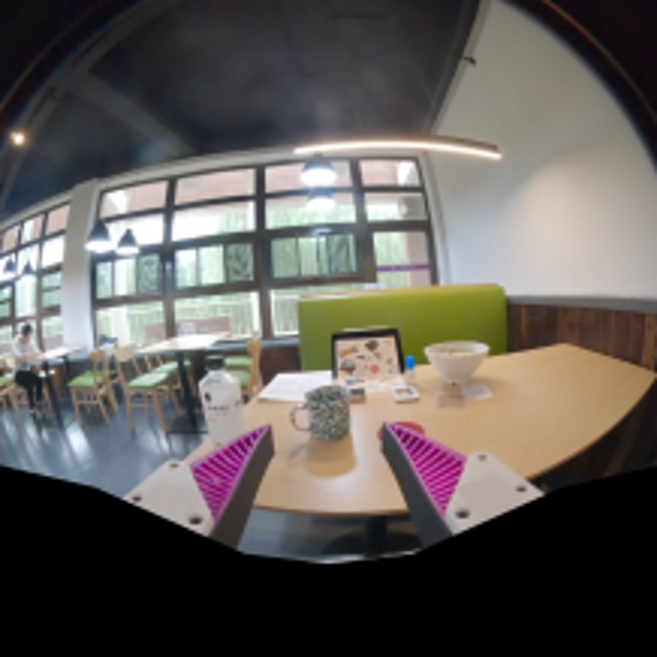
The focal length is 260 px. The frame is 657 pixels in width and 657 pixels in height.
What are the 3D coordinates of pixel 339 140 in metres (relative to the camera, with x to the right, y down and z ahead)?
(0.054, -0.981, 1.114)

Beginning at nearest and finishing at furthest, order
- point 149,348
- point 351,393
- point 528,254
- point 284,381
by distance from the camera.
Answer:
point 351,393, point 284,381, point 528,254, point 149,348

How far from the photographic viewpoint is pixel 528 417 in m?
0.403

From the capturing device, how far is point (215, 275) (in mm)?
3225

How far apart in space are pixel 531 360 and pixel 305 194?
10.791ft

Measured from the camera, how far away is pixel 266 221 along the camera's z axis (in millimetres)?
3238

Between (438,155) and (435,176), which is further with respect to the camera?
(435,176)

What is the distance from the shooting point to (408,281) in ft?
11.089

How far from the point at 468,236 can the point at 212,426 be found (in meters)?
2.726

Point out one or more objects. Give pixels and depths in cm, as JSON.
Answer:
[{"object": "small cup", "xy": [326, 417], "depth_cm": 46.7}]

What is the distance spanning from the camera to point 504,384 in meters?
0.621

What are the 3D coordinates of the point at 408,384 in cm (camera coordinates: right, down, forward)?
(24.0, 16.8, 75.7)

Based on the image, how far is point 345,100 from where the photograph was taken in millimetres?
2056

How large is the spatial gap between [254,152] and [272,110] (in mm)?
757

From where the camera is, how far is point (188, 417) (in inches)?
88.46

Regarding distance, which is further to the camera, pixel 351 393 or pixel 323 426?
pixel 351 393

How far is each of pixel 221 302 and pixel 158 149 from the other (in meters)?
2.377

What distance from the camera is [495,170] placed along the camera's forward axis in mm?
1445
